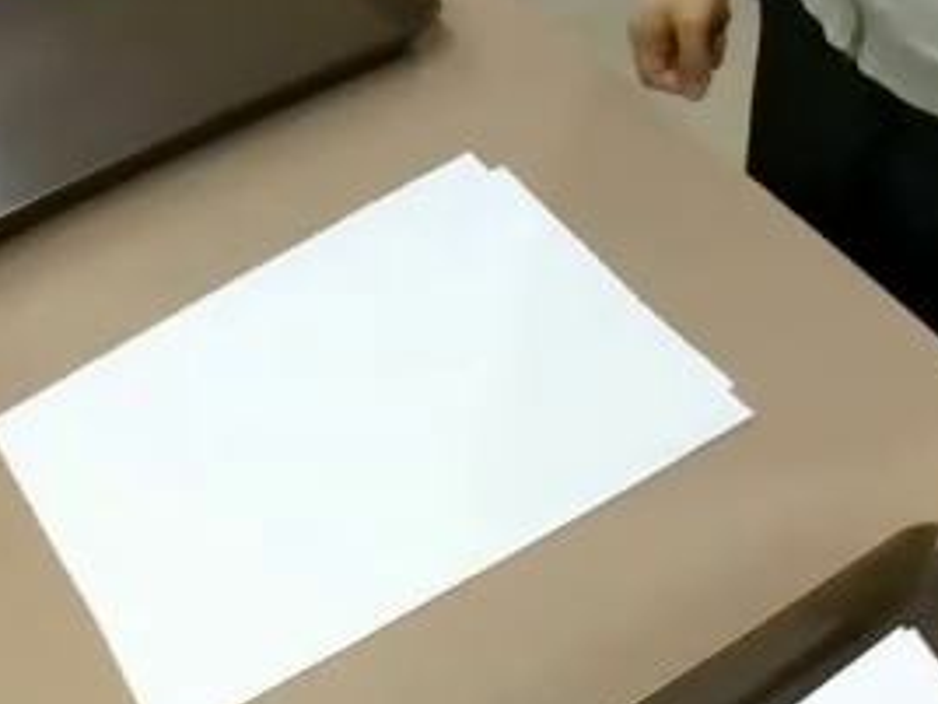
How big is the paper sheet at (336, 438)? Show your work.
Real size ~ 29.4 cm
Edges: (77, 583), (618, 281)
Size in pixels = sqrt((618 - 77)**2 + (583 - 281)**2) = 620 px
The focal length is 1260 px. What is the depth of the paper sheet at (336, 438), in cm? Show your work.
Distance from the camera = focal length * real size / size in pixels = 1260 * 29.4 / 620 = 59.7 cm
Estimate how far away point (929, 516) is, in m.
0.506
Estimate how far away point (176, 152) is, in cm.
70.9
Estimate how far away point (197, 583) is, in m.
0.541
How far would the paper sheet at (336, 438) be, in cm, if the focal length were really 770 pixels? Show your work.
Distance from the camera = focal length * real size / size in pixels = 770 * 29.4 / 620 = 36.5 cm
